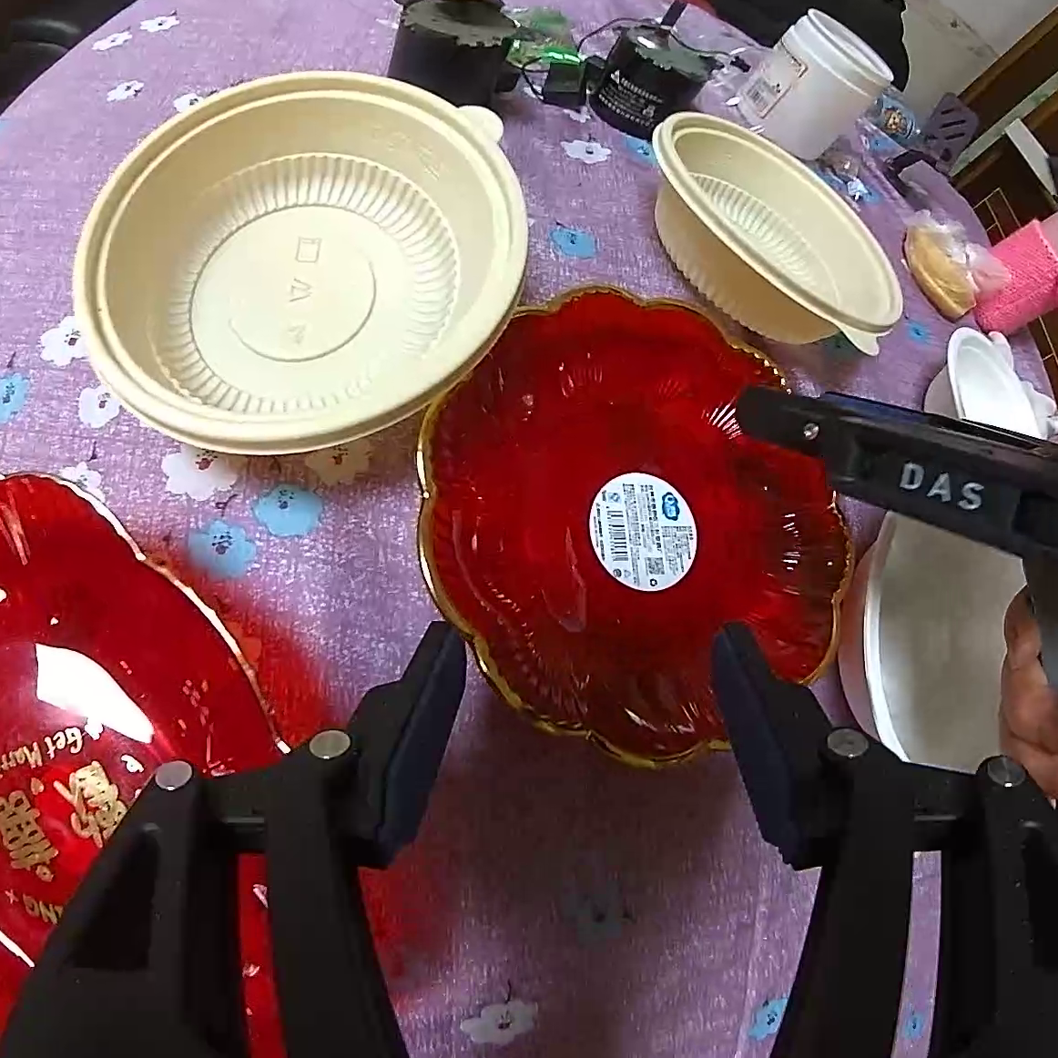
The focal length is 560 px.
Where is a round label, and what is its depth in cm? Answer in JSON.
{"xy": [643, 533], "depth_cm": 19.8}
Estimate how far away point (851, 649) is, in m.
0.187
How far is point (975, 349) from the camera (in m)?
0.297
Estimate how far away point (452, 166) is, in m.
0.170
